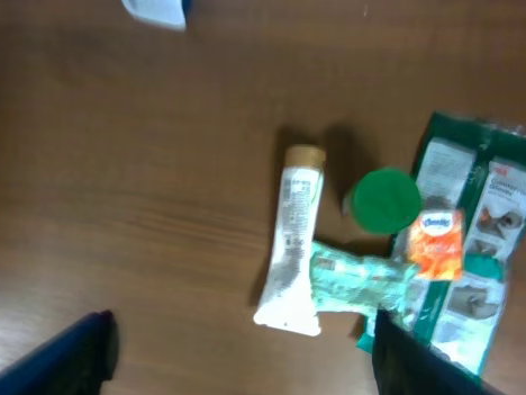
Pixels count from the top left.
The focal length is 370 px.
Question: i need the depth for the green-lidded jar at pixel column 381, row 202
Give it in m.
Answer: Approx. 0.36 metres

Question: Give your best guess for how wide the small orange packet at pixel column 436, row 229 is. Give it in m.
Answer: Approx. 0.06 metres

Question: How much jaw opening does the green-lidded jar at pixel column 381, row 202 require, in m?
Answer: Approx. 0.07 metres

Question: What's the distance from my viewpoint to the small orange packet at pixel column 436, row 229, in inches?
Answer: Approx. 16 inches

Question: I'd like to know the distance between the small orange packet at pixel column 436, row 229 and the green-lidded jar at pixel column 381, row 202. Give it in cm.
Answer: Approx. 9 centimetres

